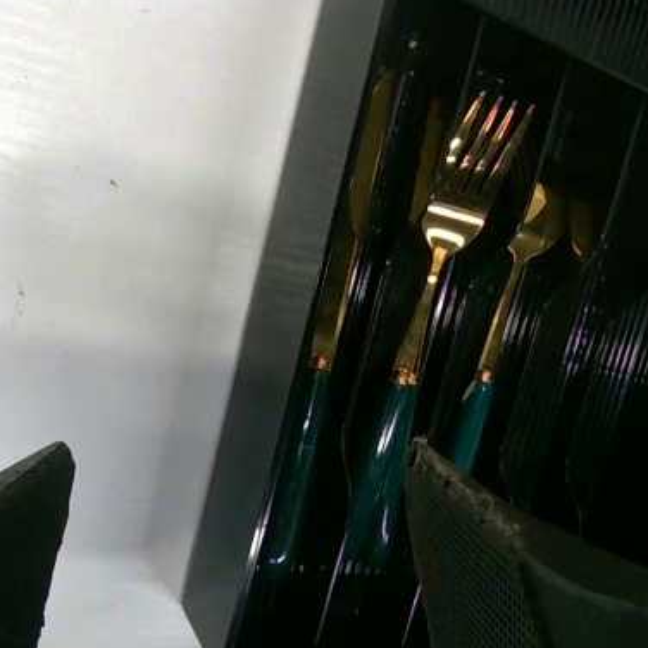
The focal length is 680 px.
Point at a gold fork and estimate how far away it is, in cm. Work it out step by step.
Pixel: (474, 164)
Edge pixels: (347, 564), (498, 98)
Apparent size = sqrt((498 - 347)^2 + (564 - 98)^2) = 490 px
Actual size: about 18.8 cm
Depth = focal length * actual size / apparent size = 680 * 18.8 / 490 = 26.1 cm
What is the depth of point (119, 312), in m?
0.243
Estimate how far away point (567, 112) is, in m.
0.287
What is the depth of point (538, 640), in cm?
7.5
